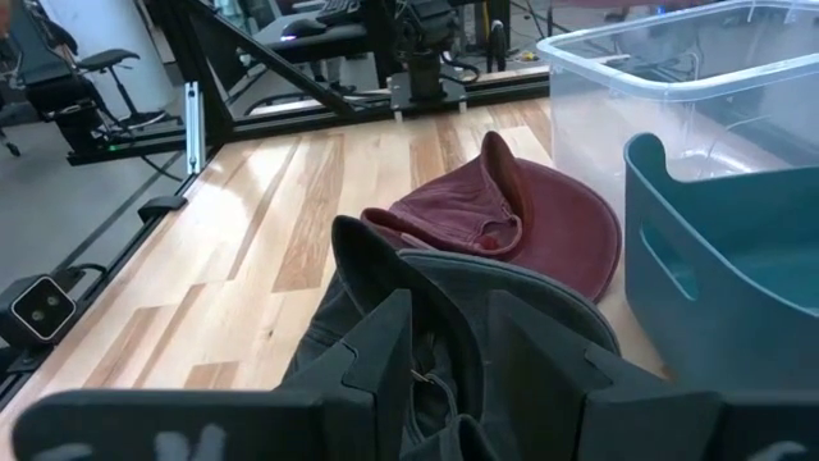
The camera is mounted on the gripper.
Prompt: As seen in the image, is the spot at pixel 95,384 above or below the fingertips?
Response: Below.

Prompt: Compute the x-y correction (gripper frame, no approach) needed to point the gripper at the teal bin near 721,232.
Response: Right by 22.4 centimetres, down by 5.3 centimetres.

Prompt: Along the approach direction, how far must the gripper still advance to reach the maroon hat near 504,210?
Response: 27.8 centimetres.

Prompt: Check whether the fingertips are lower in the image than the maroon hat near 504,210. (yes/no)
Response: Yes.

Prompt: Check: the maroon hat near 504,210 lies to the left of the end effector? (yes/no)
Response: No.

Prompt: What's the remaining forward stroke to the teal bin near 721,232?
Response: 19.9 centimetres.

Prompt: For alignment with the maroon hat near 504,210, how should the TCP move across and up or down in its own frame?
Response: Right by 7.6 centimetres, down by 6.1 centimetres.

